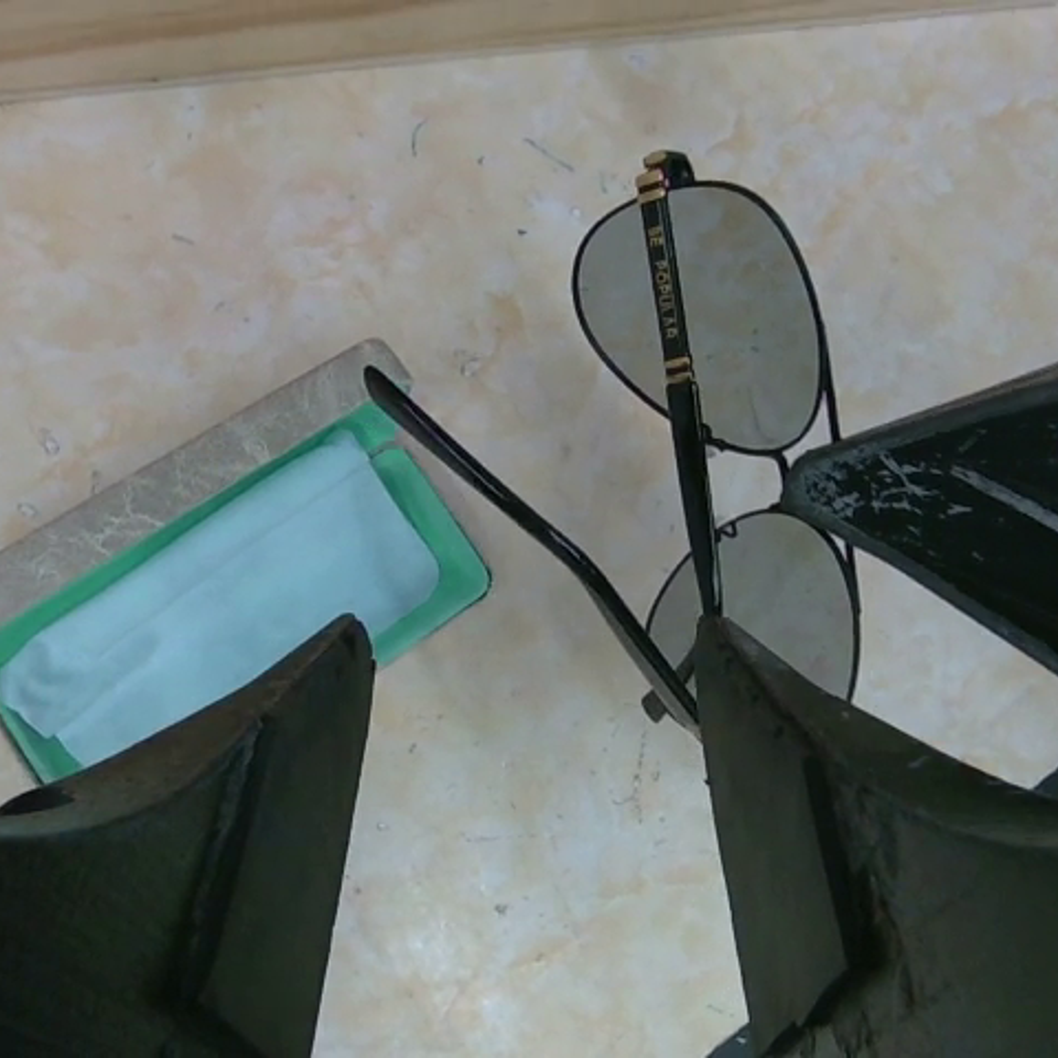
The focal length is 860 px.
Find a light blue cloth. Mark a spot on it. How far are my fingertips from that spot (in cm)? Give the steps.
Where the fingertips would meet: pixel (534, 641), depth ≈ 14.9 cm
Light blue cloth: pixel (314, 545), depth ≈ 30.3 cm
Forward = object depth − fingertip depth = 30.3 − 14.9 = 15.4 cm
Right of the fingertips ≈ -7.7 cm
Down from the fingertips ≈ -1.4 cm
Distance = √(forward² + right² + down²) = √(15.4² + (-7.7)² + (-1.4)²) = 17.3 cm
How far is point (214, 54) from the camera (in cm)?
32.5
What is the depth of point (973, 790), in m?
0.077
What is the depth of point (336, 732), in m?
0.124
